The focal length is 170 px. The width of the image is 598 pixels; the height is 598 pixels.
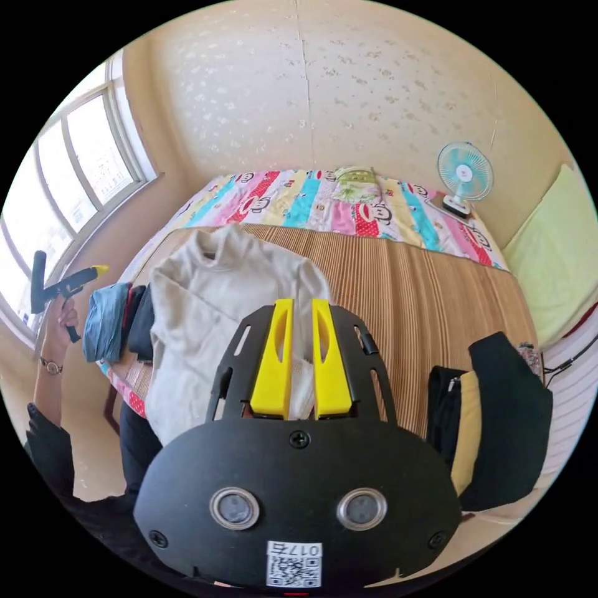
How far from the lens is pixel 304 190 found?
1.140 m

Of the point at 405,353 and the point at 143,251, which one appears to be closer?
the point at 405,353

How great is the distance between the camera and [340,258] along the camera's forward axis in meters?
0.738

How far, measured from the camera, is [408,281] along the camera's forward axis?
63.9cm

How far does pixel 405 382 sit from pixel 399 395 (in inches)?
1.74

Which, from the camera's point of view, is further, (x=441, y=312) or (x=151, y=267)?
(x=151, y=267)

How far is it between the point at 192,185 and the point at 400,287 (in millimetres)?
2495

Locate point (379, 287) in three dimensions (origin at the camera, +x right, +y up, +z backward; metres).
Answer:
(0.326, 0.064, -0.637)

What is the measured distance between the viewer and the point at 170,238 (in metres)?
1.002

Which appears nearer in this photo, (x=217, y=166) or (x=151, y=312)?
(x=151, y=312)

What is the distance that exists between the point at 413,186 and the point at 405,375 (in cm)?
156.7

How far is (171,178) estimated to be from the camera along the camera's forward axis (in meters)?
1.408

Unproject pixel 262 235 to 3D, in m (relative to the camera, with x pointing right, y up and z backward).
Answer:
(-0.177, 0.356, -0.864)

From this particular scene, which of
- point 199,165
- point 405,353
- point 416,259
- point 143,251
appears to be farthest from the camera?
point 199,165

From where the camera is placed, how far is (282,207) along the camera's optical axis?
1.022 meters

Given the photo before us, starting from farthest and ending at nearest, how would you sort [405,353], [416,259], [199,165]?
[199,165] > [416,259] > [405,353]

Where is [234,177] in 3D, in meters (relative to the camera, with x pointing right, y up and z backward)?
(-0.648, 1.322, -1.479)

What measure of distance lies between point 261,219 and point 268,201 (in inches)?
9.51

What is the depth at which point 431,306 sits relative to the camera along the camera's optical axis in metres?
0.566

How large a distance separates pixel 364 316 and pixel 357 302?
0.199 ft

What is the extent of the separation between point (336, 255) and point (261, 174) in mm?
1322

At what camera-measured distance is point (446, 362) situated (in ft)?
1.469

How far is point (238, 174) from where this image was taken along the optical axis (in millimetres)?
1504
